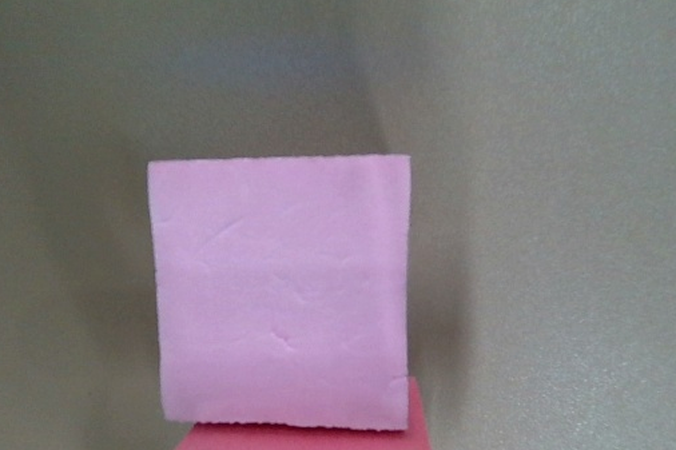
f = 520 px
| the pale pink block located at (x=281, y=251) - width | 6 cm |
